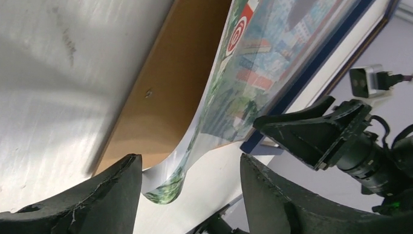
The camera sees the spot at (65, 230) at a depth of 59 millimeters.
The straight-line distance between the spot at (232, 195) and the board at pixel (175, 83) is 666 millimeters.
The depth of the spot at (310, 184) is 886 millimeters.
In the real scene, the spot at (91, 190) and the spot at (190, 69) are separated by 115 millimeters, point to point.
From the lens, the board at pixel (175, 83) is about 178 millimeters away.
The distance between the lens and the spot at (232, 195) is 784 millimeters.
The camera's distance to the spot at (91, 190) comes out to 87 millimeters.
